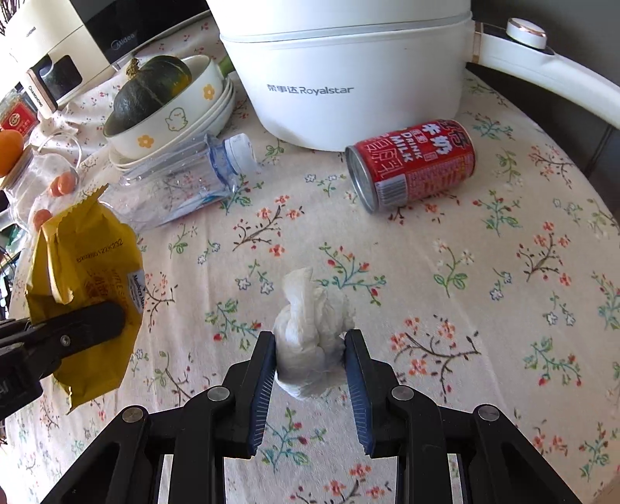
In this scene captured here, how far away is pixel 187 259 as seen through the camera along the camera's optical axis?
232 mm

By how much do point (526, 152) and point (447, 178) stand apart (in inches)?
5.94

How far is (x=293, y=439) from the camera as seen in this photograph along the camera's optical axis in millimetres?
141

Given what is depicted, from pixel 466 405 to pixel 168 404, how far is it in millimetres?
222

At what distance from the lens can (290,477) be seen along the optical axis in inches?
5.03

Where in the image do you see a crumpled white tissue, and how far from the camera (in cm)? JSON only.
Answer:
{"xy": [310, 322], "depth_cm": 10.1}

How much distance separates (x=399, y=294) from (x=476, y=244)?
0.246 ft

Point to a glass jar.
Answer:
(34, 182)

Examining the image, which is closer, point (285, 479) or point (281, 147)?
point (285, 479)

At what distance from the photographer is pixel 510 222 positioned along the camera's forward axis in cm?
17.4

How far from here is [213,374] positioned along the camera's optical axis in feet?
0.573

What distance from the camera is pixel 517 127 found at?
0.219 metres

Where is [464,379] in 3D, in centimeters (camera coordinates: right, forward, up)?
(9.7, 13.4, -7.8)

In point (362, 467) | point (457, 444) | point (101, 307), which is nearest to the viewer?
point (457, 444)

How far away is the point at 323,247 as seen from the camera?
20.4 cm

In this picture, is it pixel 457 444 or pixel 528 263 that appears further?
pixel 528 263

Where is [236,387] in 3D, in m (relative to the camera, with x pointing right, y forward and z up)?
(-0.024, 0.074, -0.042)

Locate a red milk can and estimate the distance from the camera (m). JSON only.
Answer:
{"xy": [414, 162], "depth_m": 0.163}

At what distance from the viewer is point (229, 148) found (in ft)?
0.669

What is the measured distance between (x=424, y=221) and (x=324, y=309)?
0.428 ft
